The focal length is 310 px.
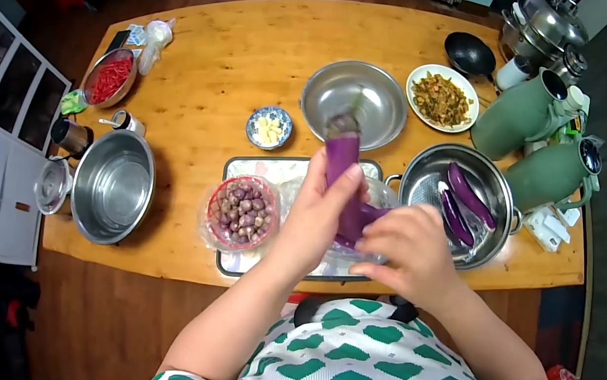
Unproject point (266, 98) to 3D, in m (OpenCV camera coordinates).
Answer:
(-0.105, -0.254, 0.826)

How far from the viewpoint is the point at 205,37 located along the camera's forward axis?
0.911m

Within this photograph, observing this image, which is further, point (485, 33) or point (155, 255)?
point (485, 33)

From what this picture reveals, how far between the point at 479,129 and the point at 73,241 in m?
1.186

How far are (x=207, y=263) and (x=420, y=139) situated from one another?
0.633 m

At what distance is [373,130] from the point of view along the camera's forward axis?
0.763 m

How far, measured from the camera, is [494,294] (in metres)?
1.320

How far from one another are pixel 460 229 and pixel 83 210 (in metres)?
0.994

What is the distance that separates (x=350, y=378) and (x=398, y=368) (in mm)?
59

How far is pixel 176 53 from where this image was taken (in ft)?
2.974

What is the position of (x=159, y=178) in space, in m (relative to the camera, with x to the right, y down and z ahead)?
(-0.405, -0.037, 0.794)

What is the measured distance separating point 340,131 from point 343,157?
0.028 meters

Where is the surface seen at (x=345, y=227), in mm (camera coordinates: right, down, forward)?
(49, 44, 356)

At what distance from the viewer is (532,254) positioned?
676mm

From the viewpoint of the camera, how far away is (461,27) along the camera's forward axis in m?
0.895

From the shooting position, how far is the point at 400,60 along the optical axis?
83.2 cm

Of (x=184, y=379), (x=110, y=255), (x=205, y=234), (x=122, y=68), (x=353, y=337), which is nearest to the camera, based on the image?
(x=184, y=379)

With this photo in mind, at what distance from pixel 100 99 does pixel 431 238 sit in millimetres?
1038

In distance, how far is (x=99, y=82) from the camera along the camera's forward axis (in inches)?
33.52

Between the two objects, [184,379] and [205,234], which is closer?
[184,379]

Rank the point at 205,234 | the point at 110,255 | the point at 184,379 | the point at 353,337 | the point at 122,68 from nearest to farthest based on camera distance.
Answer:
1. the point at 184,379
2. the point at 353,337
3. the point at 205,234
4. the point at 110,255
5. the point at 122,68

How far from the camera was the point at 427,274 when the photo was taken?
0.292 meters

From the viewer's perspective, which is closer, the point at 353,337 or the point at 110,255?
the point at 353,337
